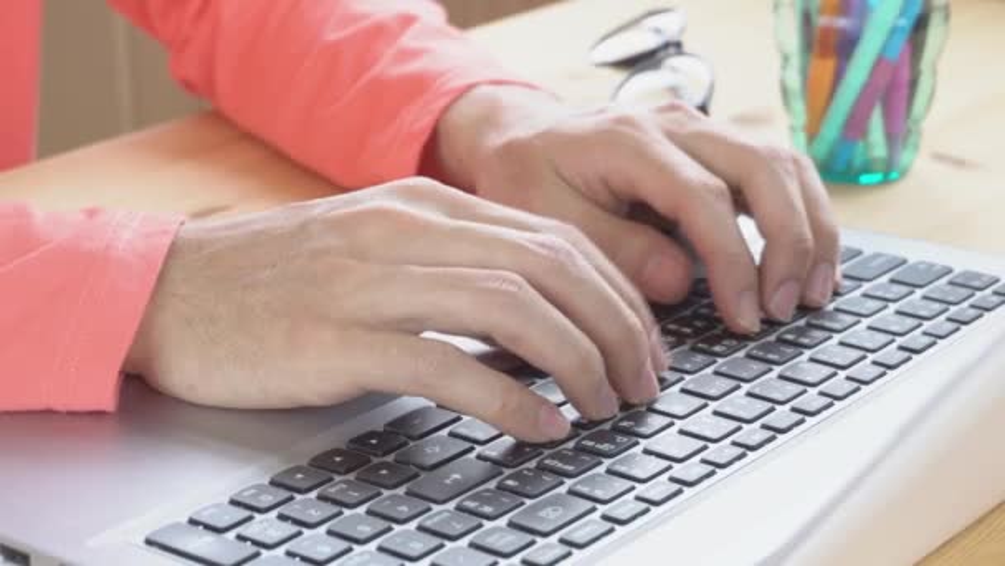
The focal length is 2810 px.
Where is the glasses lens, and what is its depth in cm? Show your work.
Pixel: (668, 83)
Endpoints: (615, 91), (713, 78)
Size in pixels = √((713 - 615)² + (91 - 78)²) = 99 px
Real size ≈ 5.0 cm
Distance from the camera = focal length × real size / size in pixels = 2810 × 5.0 / 99 = 141.9 cm
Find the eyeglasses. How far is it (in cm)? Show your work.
Pixel: (655, 62)
Endpoints: (605, 33), (711, 93)
Size in pixels = √((711 - 605)² + (93 - 33)²) = 122 px
Real size ≈ 6.3 cm
Distance from the camera = focal length × real size / size in pixels = 2810 × 6.3 / 122 = 145.1 cm
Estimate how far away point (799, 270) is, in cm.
118.4
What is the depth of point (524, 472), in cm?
102.1
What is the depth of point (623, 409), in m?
1.076
